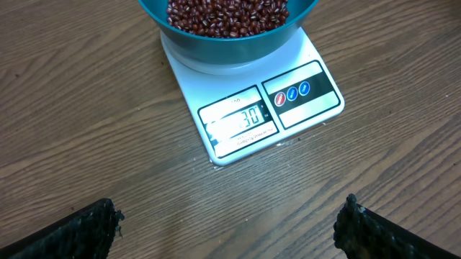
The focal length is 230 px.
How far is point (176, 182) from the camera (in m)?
0.238
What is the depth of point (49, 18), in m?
0.304
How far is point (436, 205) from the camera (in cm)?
22.7
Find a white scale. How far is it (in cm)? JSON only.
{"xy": [258, 100], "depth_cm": 24.1}
